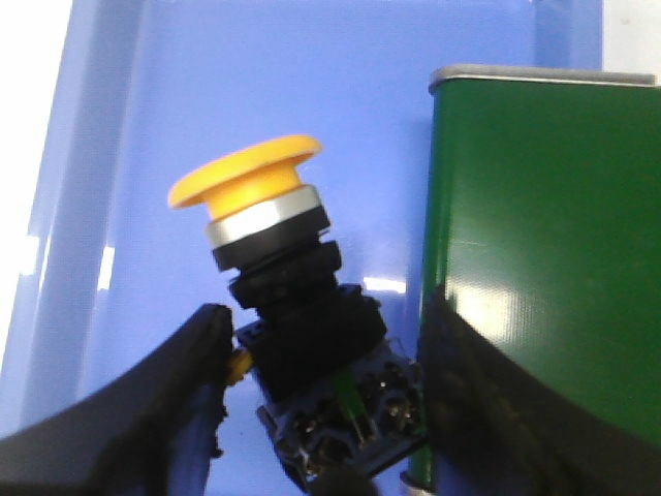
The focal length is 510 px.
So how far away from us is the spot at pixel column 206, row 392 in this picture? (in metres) 0.099 metres
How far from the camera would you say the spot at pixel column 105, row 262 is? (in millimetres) 270 millimetres
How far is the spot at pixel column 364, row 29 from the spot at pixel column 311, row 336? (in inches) 8.2 inches
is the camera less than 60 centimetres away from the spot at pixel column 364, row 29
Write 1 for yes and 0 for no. 1
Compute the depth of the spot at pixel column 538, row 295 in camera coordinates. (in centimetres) 18.2 centimetres
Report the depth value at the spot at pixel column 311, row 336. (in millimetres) 120 millimetres
